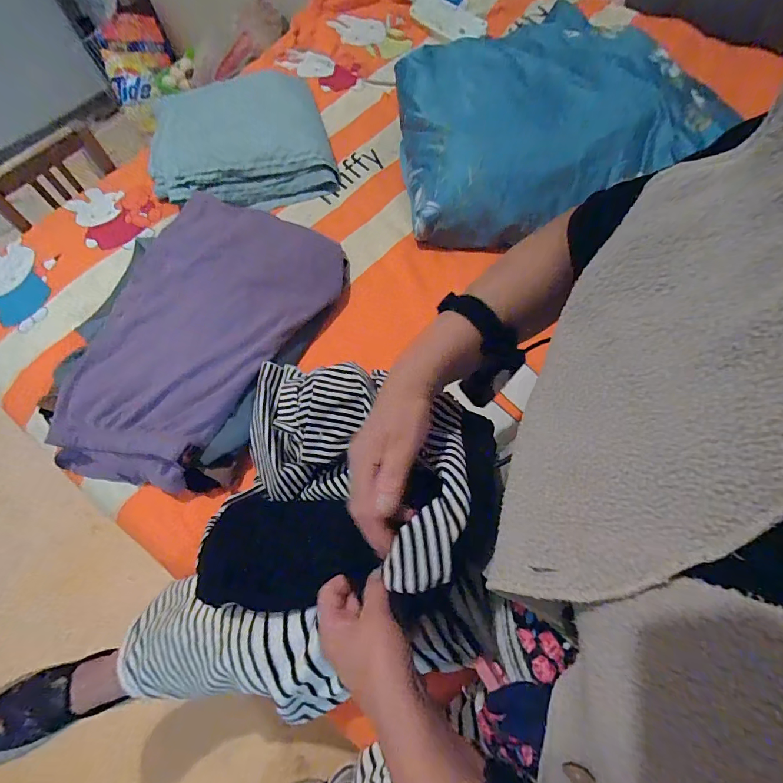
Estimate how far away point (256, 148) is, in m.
0.726
